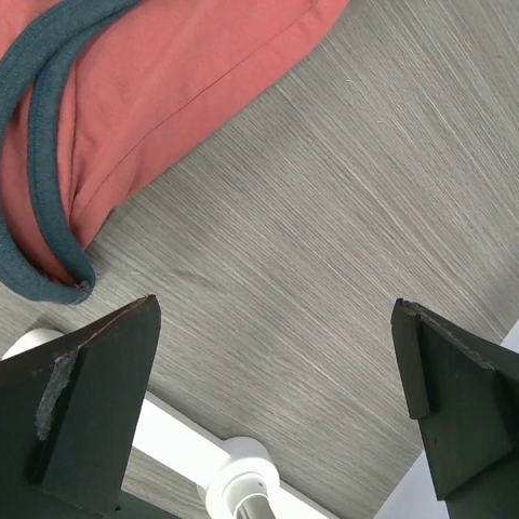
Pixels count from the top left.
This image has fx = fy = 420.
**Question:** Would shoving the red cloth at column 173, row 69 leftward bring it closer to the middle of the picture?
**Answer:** No

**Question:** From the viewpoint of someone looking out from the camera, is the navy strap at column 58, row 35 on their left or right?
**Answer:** Left

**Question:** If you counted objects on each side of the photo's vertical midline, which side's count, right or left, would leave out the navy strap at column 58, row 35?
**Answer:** Right

